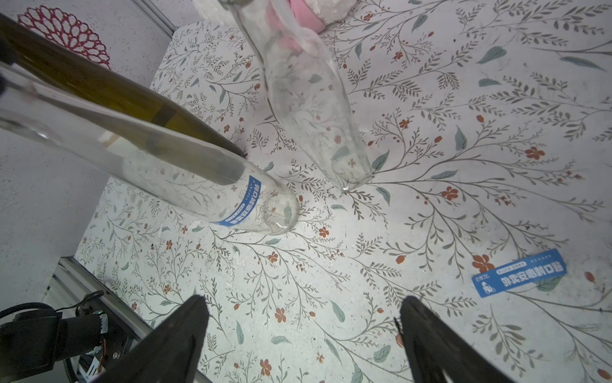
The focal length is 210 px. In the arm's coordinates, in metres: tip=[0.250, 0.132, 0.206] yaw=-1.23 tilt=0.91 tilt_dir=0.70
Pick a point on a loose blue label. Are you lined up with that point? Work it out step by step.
Loose blue label: at (520, 276)
Spot straight below the gripper: (371, 287)
Gap right in the image ≈ 0.147 m
Gap up in the image ≈ 0.013 m
Image right, in the arm's axes = (cos(yaw), sin(yaw)) = (cos(-1.23), sin(-1.23)) = (0.334, -0.942)
Image up, in the arm's axes = (-sin(yaw), cos(yaw)) = (0.942, 0.334)
Move = gap right × image right + gap up × image up = 0.147 × (0.334, -0.942) + 0.013 × (0.942, 0.334) = (0.061, -0.134) m
Target = tip + move = (0.250, 0.132) + (0.061, -0.134) = (0.311, -0.002) m
Distance to move = √(0.061² + (-0.134)²) = 0.147 m
Lined up (within 0.02 m)? 0.147 ≥ 0.02, so no
